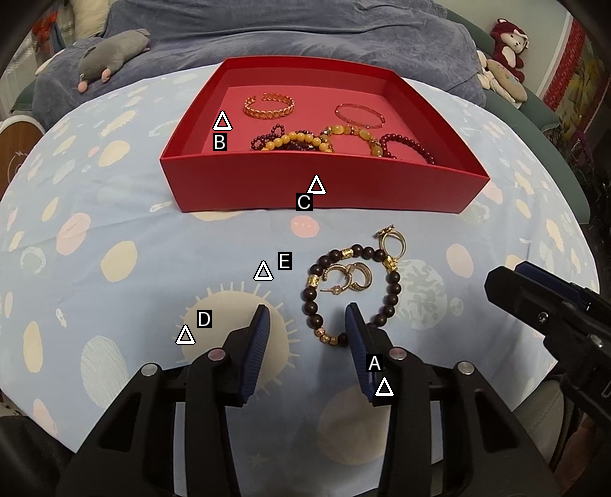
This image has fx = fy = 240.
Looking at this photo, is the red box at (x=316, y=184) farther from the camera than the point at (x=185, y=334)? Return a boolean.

True

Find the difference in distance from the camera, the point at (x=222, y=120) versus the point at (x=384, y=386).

Just about 15.1 centimeters.

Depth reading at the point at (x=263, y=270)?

Maybe 14.0 centimeters.

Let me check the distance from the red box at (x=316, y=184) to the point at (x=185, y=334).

~12.0 centimeters

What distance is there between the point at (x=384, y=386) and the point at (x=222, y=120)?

Close to 26.5 centimeters.

